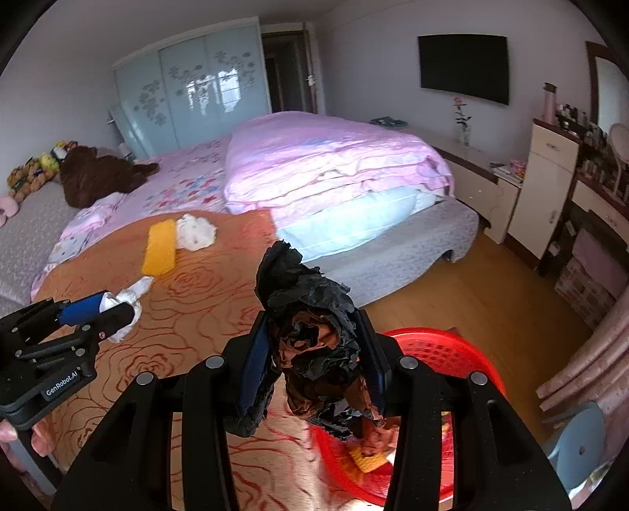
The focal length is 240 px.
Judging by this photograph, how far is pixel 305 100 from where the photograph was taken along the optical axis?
329.2 centimetres

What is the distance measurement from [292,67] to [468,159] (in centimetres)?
348.4

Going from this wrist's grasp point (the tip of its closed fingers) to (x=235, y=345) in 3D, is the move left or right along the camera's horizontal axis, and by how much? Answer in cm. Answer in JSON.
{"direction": "left", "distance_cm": 3.0}

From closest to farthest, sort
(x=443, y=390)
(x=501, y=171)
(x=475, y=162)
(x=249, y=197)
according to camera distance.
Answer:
(x=443, y=390)
(x=249, y=197)
(x=501, y=171)
(x=475, y=162)

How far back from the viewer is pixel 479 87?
1.068m

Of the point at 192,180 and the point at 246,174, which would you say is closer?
the point at 246,174

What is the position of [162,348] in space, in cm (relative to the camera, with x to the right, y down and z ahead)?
(-16.1, 9.6, 21.1)

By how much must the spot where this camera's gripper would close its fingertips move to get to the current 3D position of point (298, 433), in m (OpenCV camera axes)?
(-0.012, 0.104, 0.028)

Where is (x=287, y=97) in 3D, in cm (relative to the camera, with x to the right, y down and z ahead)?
(-45.3, -291.5, 367.9)

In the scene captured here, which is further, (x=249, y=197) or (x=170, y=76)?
(x=170, y=76)

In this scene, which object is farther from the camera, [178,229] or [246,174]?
[246,174]

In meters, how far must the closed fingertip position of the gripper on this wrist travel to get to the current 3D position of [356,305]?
0.824

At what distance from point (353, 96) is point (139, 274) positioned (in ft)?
11.345

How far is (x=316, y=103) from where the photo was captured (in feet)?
11.629

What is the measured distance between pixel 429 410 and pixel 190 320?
25.4 centimetres

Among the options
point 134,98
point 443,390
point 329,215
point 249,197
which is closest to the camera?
point 443,390

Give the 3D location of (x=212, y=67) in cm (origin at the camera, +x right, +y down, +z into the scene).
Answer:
(-140.0, -270.2, 239.8)

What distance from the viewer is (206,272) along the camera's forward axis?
30.0cm

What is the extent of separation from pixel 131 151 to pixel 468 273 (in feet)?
10.935

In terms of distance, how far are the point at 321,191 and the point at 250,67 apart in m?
3.255

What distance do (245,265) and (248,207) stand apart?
43.0 cm

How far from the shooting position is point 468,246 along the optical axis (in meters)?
1.006

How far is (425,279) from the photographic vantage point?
1.020 meters

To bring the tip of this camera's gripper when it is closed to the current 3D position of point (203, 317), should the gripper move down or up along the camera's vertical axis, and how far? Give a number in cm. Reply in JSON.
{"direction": "down", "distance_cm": 2.9}

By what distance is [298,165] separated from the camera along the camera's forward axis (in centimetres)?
69.9

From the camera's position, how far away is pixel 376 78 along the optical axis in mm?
2169

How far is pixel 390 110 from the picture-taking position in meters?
2.229
